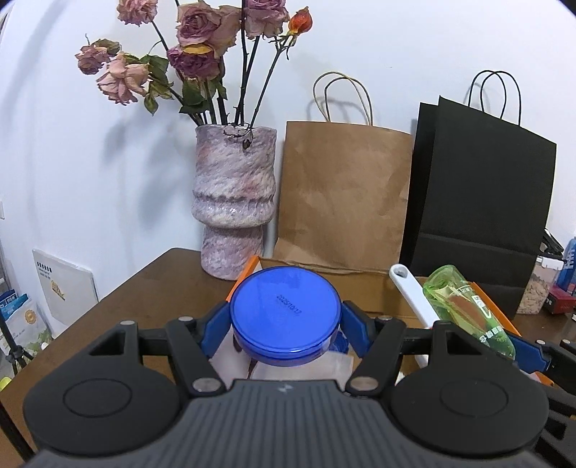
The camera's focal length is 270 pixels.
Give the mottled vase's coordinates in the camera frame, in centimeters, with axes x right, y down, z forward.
(-7.2, -7.1, 36.3)
